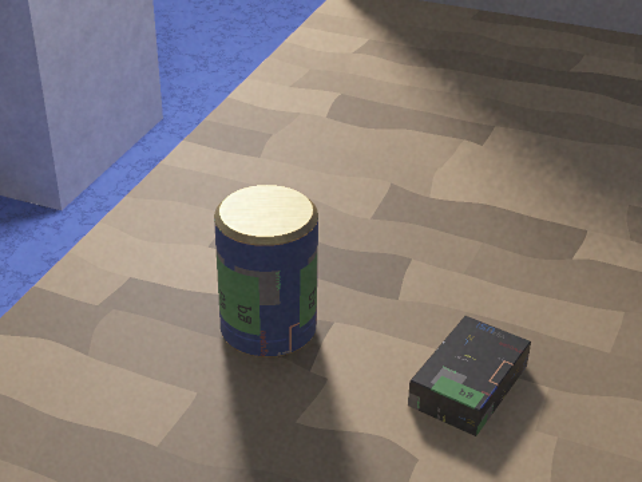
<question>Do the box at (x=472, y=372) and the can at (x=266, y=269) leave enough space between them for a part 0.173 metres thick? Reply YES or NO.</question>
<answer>NO</answer>
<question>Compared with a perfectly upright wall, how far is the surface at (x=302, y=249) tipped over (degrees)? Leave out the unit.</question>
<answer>0</answer>
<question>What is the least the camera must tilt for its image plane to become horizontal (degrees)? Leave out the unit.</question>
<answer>55</answer>
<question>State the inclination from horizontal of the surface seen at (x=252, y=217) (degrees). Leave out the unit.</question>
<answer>0</answer>
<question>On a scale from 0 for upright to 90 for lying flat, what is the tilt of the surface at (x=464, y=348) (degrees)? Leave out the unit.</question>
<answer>90</answer>
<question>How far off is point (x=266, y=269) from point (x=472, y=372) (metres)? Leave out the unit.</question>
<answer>0.160</answer>
